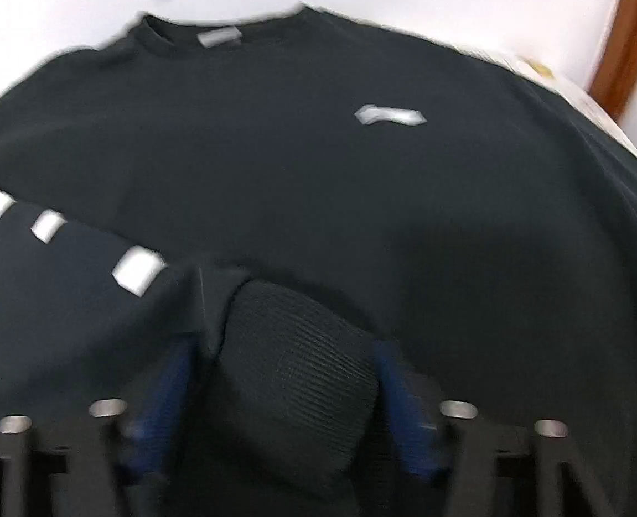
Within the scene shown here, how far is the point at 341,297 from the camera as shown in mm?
138

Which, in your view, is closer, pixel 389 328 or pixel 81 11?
pixel 389 328

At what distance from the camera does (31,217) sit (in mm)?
140

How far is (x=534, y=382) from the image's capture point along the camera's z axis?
0.119 metres

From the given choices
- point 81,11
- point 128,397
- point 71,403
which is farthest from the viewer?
point 81,11

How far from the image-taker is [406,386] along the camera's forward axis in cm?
8.9

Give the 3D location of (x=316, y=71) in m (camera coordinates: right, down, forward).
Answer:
(0.002, -0.148, 0.244)

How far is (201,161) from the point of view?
0.579 ft

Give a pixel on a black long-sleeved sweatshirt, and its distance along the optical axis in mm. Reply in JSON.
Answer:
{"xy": [332, 188], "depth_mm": 172}

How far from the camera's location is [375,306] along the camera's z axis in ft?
0.449

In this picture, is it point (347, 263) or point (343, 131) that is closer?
point (347, 263)

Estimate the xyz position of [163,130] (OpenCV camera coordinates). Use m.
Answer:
(-0.095, -0.080, 0.187)

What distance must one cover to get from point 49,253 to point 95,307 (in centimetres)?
4.6

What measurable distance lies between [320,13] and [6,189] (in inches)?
13.13

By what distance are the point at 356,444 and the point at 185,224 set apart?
12.1cm

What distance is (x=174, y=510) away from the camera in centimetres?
8.3

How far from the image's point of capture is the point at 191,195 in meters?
0.163

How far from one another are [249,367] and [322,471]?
0.045 m
